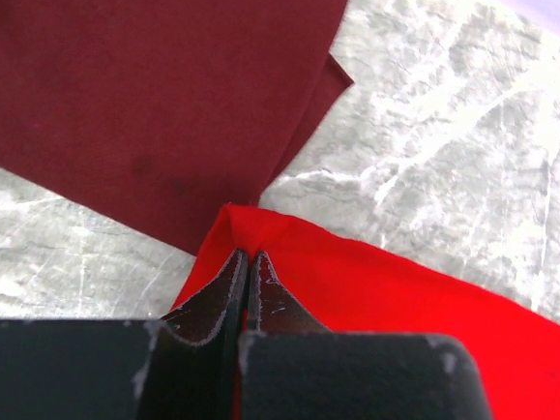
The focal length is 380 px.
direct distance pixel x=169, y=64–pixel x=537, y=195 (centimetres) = 26.2
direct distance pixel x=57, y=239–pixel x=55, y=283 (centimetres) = 2.2
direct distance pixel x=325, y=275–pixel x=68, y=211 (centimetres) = 13.7
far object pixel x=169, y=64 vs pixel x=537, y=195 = pixel x=537, y=195
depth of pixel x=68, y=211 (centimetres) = 18.8
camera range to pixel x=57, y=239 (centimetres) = 18.6
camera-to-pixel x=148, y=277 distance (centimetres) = 19.9
